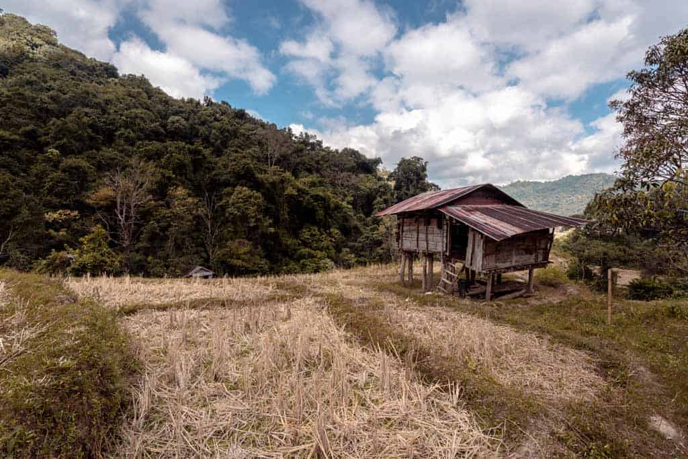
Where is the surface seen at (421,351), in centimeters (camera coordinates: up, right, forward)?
(-221, 140, 510)

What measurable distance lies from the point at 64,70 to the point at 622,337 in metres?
52.2

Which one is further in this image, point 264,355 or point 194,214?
point 194,214

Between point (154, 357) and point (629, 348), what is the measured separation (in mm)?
9412

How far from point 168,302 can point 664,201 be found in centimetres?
1168

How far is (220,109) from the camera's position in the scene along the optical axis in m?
39.8

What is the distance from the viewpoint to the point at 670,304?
28.2ft

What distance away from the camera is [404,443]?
9.66 feet

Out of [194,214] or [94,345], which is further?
[194,214]

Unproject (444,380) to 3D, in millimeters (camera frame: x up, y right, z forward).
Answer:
(-2229, 1481, 4160)

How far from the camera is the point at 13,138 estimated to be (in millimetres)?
19031

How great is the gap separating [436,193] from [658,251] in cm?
894

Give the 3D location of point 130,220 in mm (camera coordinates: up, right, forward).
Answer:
(674, -15337, 20219)

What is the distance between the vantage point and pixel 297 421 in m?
3.19

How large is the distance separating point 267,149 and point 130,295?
26252 mm

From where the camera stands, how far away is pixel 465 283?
12789 mm

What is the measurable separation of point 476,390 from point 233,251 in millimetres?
20737

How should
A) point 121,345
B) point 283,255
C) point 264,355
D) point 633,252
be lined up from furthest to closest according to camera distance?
point 283,255 → point 633,252 → point 264,355 → point 121,345

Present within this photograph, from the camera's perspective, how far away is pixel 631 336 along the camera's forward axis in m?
6.90

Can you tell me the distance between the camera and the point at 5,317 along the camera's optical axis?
338 centimetres

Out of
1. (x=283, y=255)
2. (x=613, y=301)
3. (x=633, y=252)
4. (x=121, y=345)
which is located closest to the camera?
(x=121, y=345)

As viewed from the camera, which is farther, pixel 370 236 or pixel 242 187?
pixel 370 236

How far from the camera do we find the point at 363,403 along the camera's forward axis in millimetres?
3713
